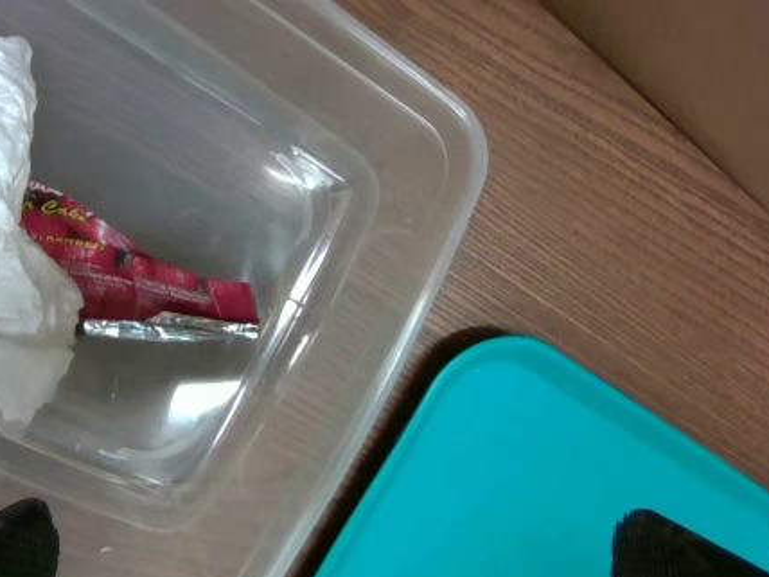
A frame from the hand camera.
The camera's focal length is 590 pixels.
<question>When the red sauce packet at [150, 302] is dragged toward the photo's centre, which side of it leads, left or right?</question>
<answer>right</answer>
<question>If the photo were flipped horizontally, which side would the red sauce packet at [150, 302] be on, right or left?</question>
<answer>right</answer>
